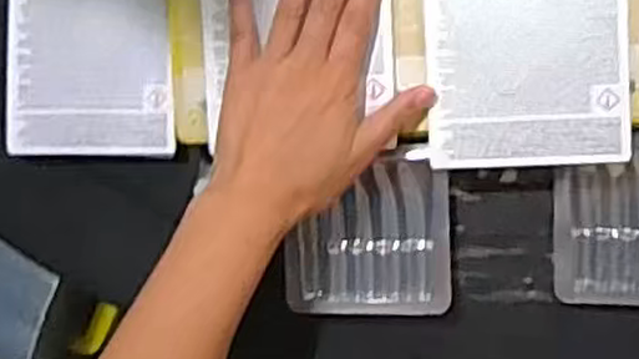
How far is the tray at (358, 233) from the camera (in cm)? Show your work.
Endpoints: (403, 146), (403, 316)
Actual size ≈ 10.7 cm
Apparent size = 316 - 146 = 170 px
Focal length ≈ 890 px
Depth = focal length · actual size / apparent size = 890 · 10.7 / 170 = 56.0 cm
